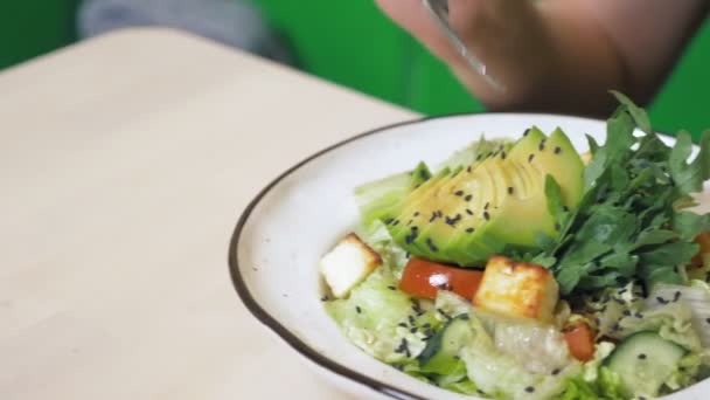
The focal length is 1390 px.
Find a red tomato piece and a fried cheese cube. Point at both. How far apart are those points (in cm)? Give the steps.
Red tomato piece: at (438, 278), depth ~ 55.3 cm
Fried cheese cube: at (517, 289), depth ~ 51.4 cm
Difference across the image ~ 2.7 cm
Depth difference = 55.3 - 51.4 = 3.9 cm
Straight-line distance = sqrt(difference across the image**2 + depth difference**2) = sqrt(2.7**2 + 3.9**2) = 4.7 cm
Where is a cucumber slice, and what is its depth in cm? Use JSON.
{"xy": [446, 347], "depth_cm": 51.2}
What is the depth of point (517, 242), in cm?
54.7
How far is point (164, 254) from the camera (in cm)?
64.2
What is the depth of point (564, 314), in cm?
52.8
